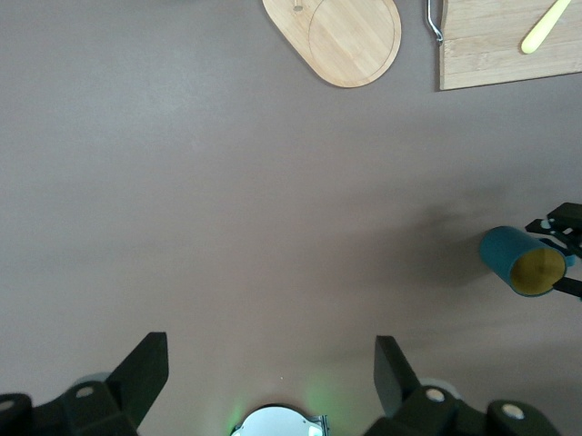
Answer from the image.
(1) Which one's further back, the spot at (193,228) or the spot at (452,402)?
Solution: The spot at (193,228)
(2) What depth would a depth sensor at the camera report for the spot at (316,354)? Round it.
Solution: 67 centimeters
(3) Estimate the true distance between the spot at (135,398) and the spot at (193,228). Round it.
Solution: 48 centimeters
